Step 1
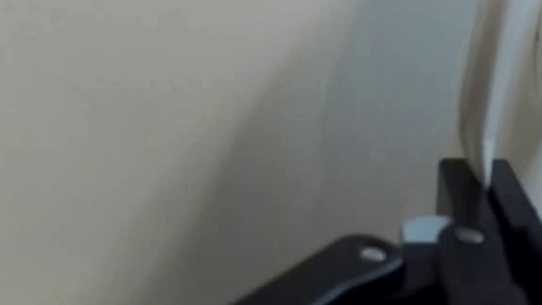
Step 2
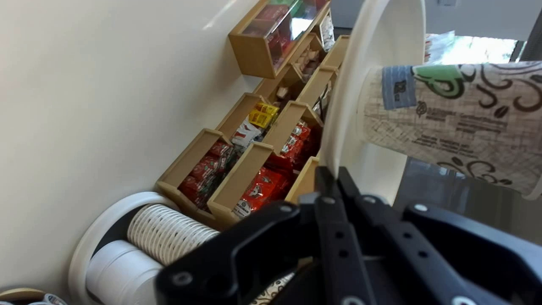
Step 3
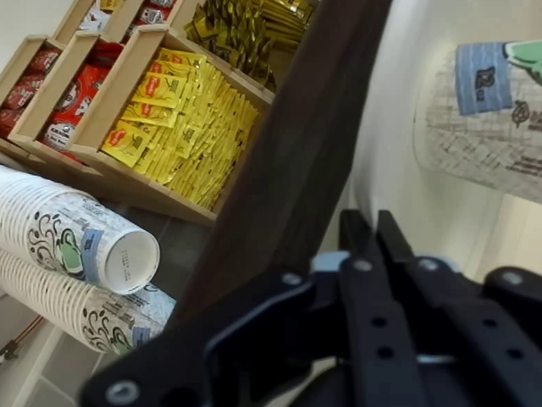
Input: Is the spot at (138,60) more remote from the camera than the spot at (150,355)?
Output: yes
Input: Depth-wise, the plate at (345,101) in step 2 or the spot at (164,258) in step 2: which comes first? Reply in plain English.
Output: Between the plate at (345,101) in step 2 and the spot at (164,258) in step 2, the one more in the foreground is the plate at (345,101) in step 2.
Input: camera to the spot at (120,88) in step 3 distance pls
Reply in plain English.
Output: The camera is separated from the spot at (120,88) in step 3 by 53.6 centimetres.
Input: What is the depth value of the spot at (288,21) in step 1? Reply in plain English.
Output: The spot at (288,21) in step 1 is at a depth of 20.6 centimetres.
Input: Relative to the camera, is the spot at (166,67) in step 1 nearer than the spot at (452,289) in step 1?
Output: no
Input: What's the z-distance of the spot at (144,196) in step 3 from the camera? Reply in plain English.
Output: The distance between the lens and the spot at (144,196) in step 3 is 58.1 centimetres.
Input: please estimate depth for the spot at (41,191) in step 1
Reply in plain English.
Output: The estimated depth of the spot at (41,191) in step 1 from the camera is 16.7 centimetres.
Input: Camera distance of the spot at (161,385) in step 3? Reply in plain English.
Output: Along the camera's viewing axis, the spot at (161,385) in step 3 is 8.8 centimetres out.
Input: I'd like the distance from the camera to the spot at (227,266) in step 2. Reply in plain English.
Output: The camera is separated from the spot at (227,266) in step 2 by 9.1 centimetres.
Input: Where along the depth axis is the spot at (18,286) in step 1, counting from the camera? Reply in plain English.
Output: From where the picture was taken, the spot at (18,286) in step 1 is about 16.8 centimetres away.
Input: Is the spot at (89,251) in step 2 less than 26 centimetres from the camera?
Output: no
